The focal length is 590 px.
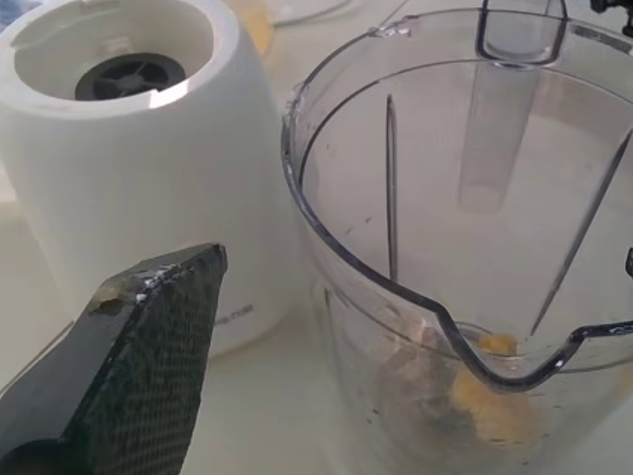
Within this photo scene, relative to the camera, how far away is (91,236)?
0.248m

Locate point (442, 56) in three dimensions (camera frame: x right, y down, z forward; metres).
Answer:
(0.044, -0.064, 0.202)

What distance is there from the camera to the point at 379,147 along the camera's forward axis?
217mm

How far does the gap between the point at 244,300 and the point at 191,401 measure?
0.658ft

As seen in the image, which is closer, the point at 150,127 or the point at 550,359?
the point at 550,359

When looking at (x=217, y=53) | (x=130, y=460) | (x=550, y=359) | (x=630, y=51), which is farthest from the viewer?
(x=217, y=53)

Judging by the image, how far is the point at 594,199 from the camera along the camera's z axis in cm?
20.4

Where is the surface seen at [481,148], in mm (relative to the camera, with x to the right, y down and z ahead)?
(65, -36, 229)

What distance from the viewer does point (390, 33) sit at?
0.190m

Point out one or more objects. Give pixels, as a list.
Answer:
- jar (523, 247)

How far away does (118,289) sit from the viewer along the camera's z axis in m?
0.078

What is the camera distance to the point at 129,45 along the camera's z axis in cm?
27.1

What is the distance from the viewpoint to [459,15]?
0.636 feet

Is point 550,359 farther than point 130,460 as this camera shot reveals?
Yes

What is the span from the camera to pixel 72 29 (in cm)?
26.3

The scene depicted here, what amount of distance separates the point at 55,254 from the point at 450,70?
18.5 centimetres

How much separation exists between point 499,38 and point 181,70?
13.8 cm

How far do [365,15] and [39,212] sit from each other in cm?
36.6
